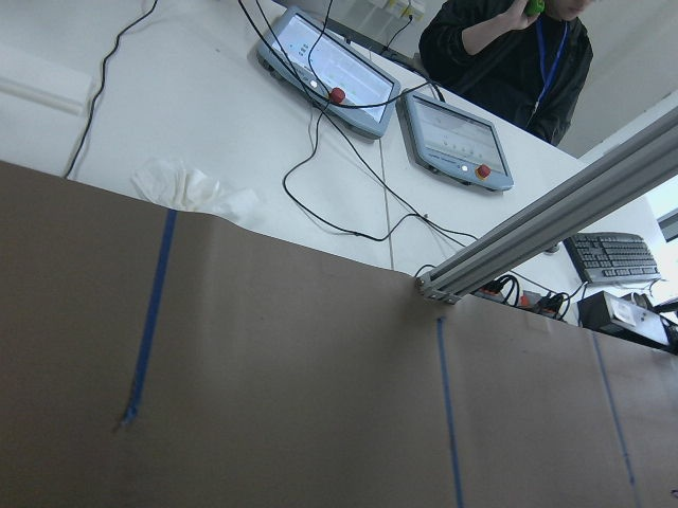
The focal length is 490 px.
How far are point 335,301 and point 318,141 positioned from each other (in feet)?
1.335

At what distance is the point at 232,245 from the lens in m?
0.591

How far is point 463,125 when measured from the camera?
3.943 feet

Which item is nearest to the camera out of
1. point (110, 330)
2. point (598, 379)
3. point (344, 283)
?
point (110, 330)

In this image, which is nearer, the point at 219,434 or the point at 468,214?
the point at 219,434

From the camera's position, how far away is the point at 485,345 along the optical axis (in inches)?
29.72

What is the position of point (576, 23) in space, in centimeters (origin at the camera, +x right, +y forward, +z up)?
(76.3, 157.8, 75.0)

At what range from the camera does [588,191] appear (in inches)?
20.92

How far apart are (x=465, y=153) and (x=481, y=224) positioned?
0.176m

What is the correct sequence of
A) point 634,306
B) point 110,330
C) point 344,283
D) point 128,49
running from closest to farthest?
point 110,330 → point 344,283 → point 128,49 → point 634,306

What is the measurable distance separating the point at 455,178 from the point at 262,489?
2.713ft

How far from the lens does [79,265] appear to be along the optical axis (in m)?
0.486

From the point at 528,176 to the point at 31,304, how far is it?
3.961 ft

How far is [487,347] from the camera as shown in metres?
0.755

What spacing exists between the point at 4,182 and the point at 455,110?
988mm

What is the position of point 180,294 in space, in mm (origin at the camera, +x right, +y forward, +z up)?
(-170, 528, -41)

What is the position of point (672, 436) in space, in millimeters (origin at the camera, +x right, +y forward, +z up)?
(631, 929, -342)

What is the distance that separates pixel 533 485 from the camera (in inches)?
26.63

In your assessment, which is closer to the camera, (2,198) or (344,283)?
(2,198)

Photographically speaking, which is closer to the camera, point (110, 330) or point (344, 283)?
point (110, 330)

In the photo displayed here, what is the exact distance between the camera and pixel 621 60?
226.7 cm

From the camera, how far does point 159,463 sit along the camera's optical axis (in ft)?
1.453

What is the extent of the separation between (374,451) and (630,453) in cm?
53.9
